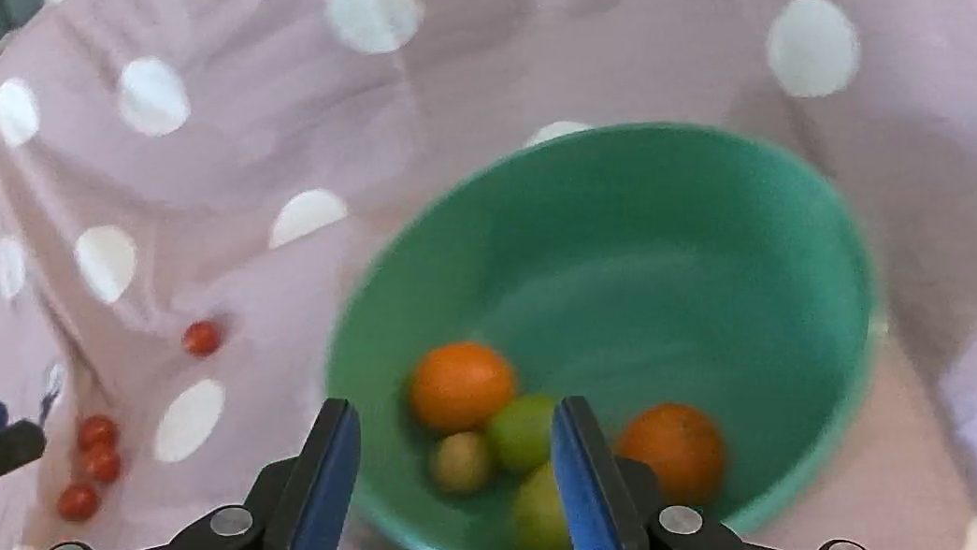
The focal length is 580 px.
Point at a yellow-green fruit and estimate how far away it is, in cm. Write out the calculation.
Pixel: (461, 464)
Edges: (430, 474), (491, 454)
Apparent size = √((491 - 430)² + (474 - 454)²) = 64 px
Physical size ≈ 2.7 cm
Depth = focal length · physical size / apparent size = 580 · 2.7 / 64 = 24.5 cm
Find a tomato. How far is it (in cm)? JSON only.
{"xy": [77, 502], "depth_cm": 31.8}
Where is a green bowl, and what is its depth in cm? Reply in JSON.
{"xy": [638, 266], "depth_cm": 28.1}
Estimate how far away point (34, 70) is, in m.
0.423
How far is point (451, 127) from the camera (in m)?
0.434
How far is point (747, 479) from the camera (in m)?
0.186
